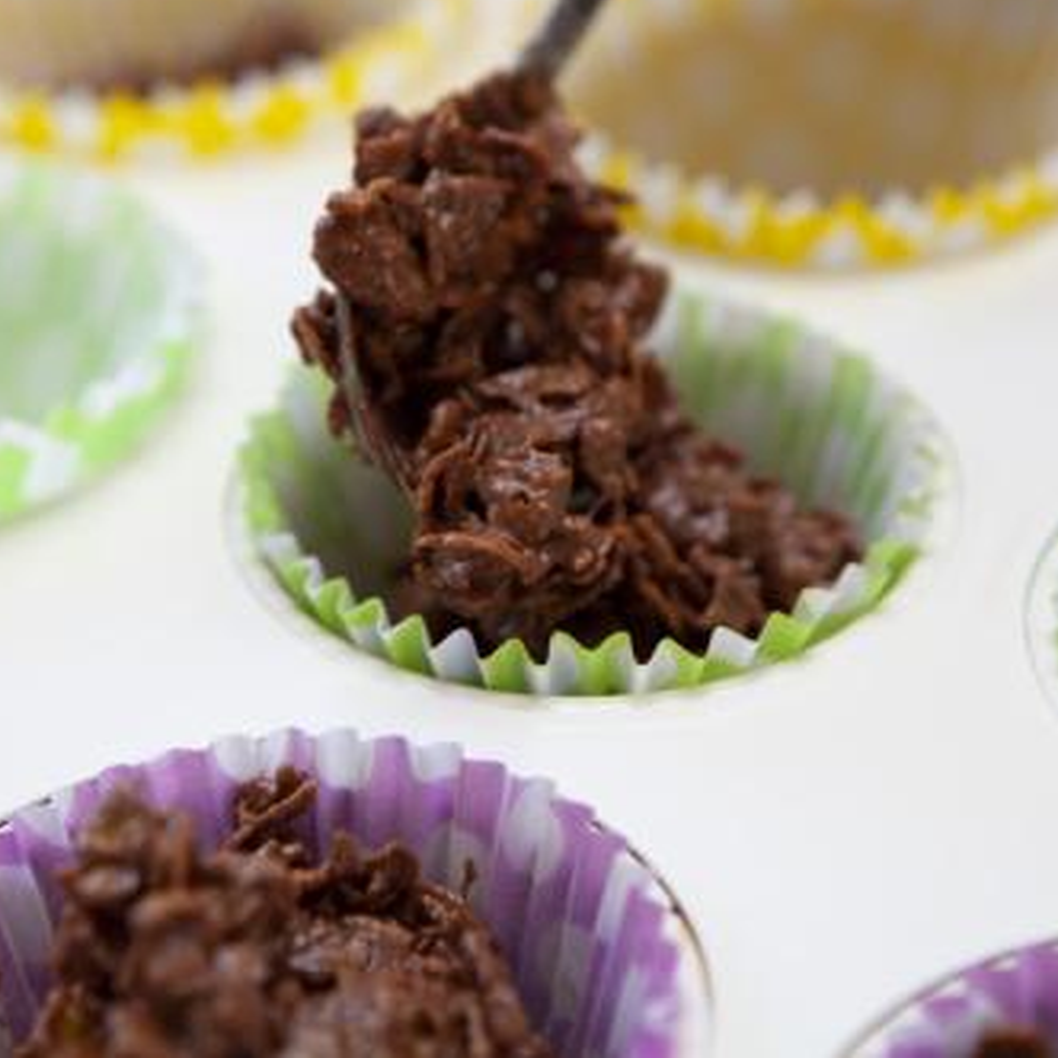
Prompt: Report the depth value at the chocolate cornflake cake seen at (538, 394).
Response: Maybe 320 millimeters.

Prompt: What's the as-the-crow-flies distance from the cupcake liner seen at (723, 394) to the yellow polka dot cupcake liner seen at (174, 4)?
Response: 120 millimeters or so.

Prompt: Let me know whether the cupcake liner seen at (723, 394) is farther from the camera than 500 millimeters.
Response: no

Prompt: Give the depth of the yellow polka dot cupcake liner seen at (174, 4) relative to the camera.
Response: 443 millimeters.

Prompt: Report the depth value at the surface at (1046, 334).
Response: Close to 353 millimeters.

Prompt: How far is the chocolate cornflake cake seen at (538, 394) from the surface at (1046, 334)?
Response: About 61 millimeters.

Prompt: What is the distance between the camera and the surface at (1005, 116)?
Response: About 413 millimeters.

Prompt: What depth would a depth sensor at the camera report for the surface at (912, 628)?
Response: Roughly 316 millimeters.

